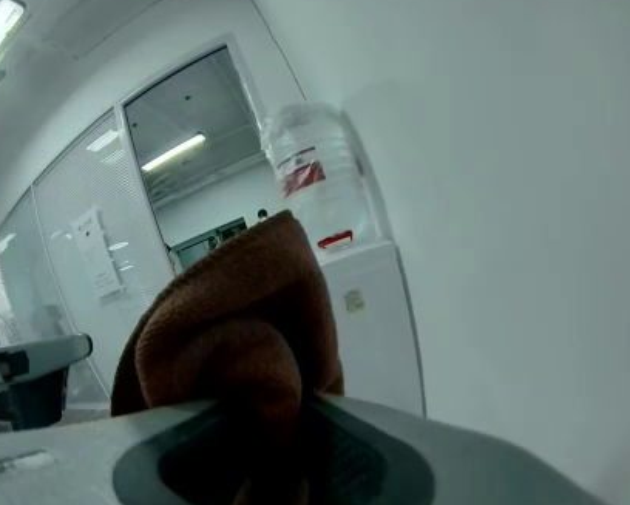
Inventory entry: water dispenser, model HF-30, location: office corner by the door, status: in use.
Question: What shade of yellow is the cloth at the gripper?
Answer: It's brown, not yellow.

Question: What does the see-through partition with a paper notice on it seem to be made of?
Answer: The partition seems to be made of glass.

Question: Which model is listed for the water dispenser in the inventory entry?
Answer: The water dispenser is listed as model HF-30.

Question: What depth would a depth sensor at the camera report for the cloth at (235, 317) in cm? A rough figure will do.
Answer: 9

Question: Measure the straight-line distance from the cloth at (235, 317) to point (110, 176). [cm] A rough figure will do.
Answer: 194

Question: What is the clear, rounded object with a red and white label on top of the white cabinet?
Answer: It is a large water bottle sitting on a dispenser.

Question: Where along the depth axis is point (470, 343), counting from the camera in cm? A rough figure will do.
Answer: 38

